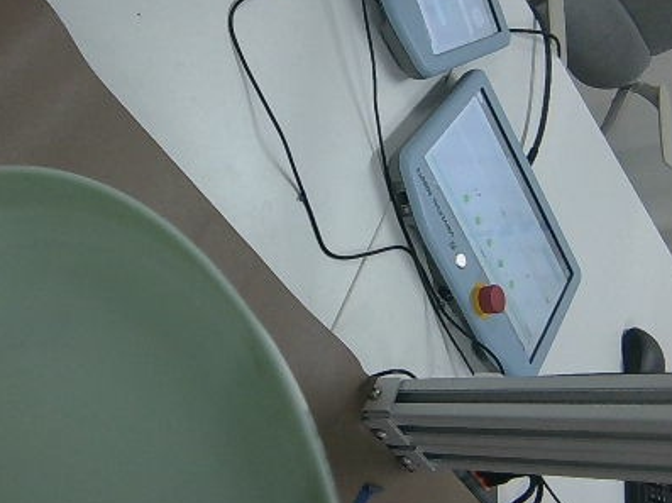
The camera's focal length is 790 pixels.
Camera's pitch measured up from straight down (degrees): 49
